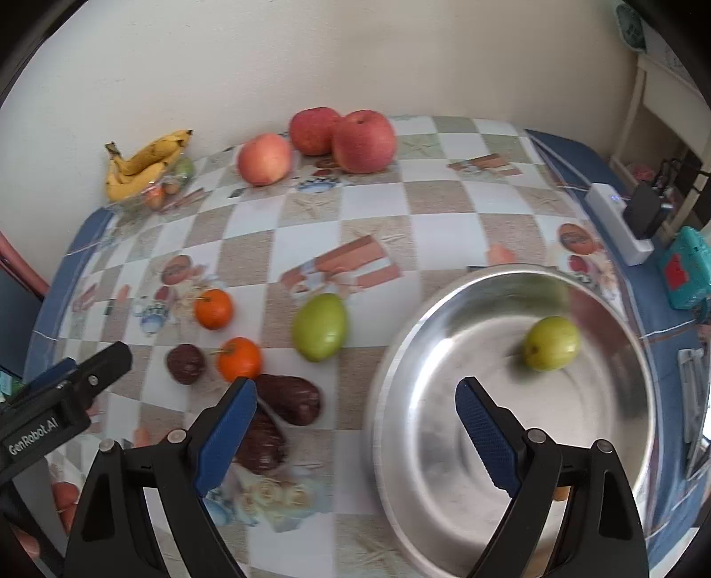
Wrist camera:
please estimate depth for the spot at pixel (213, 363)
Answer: 0.204m
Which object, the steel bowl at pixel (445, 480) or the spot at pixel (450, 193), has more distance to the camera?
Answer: the spot at pixel (450, 193)
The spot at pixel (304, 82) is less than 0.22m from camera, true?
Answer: nope
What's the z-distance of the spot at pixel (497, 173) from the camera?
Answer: 0.271m
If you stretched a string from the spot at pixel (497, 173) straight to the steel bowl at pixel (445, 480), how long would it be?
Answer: 0.324m
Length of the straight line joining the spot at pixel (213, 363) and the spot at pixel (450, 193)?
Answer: 0.272m
